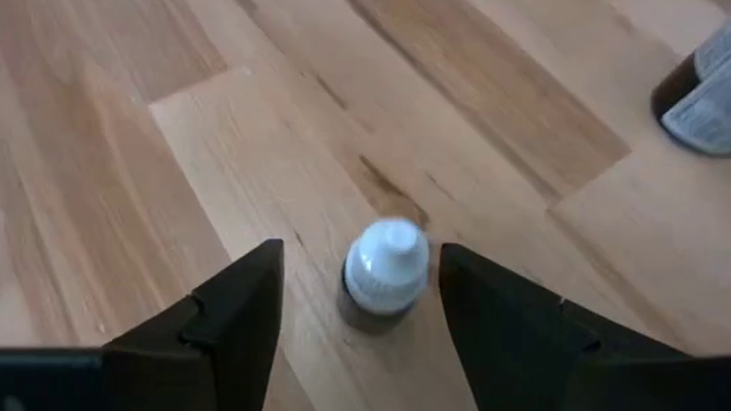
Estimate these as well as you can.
### Left or right of the claw is the small bottle at pixel (707,96)?
right

### Along the gripper's forward direction, how far do the fingertips have left to the small bottle at pixel (707,96)? (in cm)
roughly 3.9 cm

### In the end effector frame, what up/down move lines me up with the white cap? (in cm)
1.6 cm up

